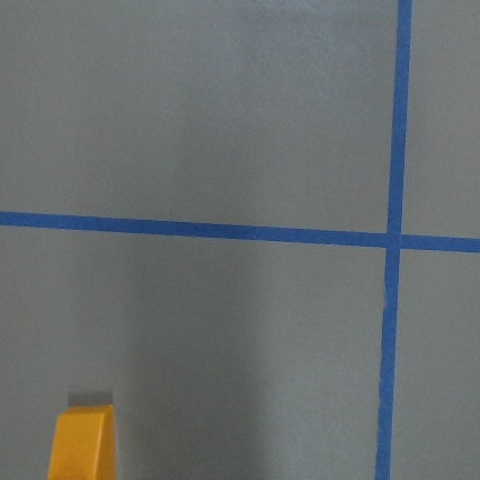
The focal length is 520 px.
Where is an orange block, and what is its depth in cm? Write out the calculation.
Location: (83, 446)
Edges: (53, 442), (114, 442)
Apparent span = 114 − 53 = 61 px
Real span ≈ 3.8 cm
Distance = focal length × real span / apparent span = 520 × 3.8 / 61 = 32.4 cm
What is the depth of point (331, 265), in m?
0.363
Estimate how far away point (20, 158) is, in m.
0.372
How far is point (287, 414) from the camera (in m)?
0.358
